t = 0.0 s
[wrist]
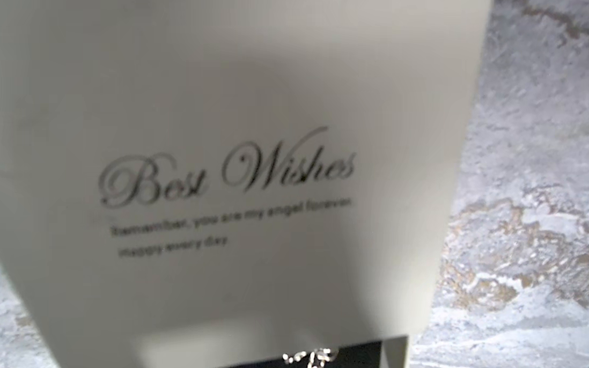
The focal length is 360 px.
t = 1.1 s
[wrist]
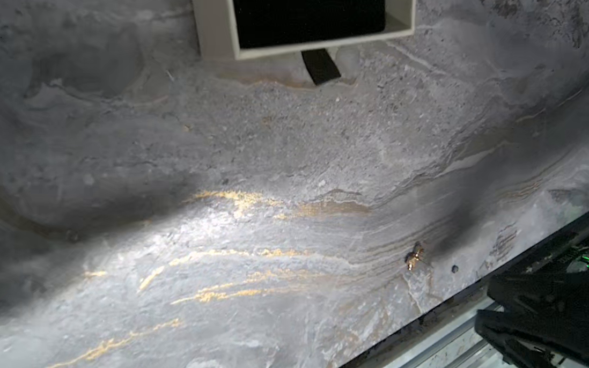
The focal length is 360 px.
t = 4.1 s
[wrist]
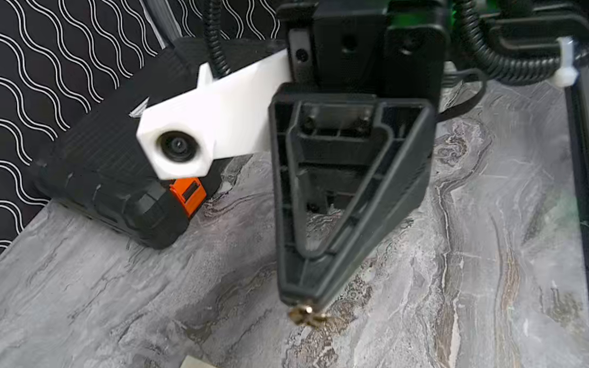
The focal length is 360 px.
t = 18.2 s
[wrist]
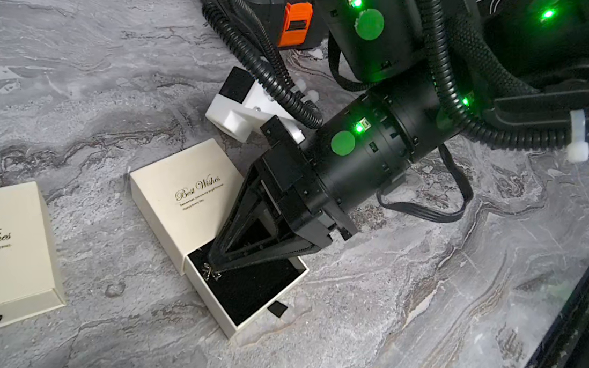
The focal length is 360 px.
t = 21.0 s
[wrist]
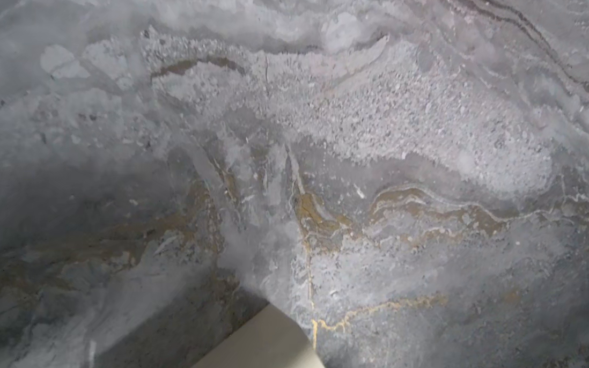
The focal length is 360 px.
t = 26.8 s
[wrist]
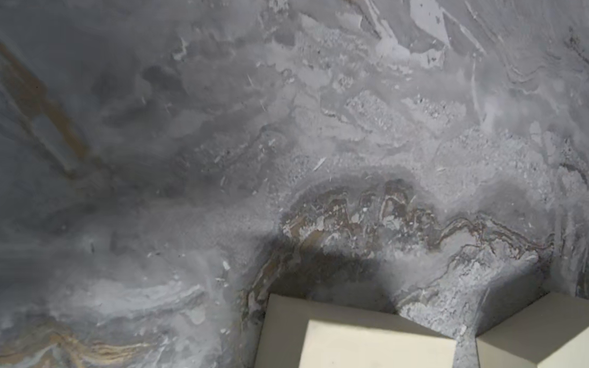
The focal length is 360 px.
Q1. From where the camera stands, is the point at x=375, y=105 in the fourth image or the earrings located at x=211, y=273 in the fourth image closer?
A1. the point at x=375, y=105 in the fourth image

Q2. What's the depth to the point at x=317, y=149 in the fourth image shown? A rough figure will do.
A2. around 9 in

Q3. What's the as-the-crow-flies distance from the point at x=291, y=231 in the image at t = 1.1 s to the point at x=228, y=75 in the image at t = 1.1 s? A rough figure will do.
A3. around 3 in

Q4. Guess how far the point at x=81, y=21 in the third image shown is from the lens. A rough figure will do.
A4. around 25 in

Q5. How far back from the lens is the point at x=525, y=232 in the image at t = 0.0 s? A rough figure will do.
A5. around 5 in

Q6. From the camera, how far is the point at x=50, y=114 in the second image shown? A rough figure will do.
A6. around 4 in

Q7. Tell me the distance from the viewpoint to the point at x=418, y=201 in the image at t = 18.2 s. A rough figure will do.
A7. around 16 in

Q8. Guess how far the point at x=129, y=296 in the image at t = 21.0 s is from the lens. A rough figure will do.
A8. around 5 in

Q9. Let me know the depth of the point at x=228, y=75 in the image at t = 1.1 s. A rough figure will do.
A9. around 5 in

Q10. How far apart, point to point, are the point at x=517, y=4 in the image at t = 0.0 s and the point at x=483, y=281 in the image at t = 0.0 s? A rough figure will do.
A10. around 3 in

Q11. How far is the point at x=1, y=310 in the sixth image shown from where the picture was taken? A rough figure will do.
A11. around 4 in

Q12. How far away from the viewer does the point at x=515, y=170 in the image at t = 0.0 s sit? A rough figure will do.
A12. around 4 in

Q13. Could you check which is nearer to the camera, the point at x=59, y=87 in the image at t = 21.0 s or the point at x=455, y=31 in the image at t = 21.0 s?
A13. the point at x=59, y=87 in the image at t = 21.0 s

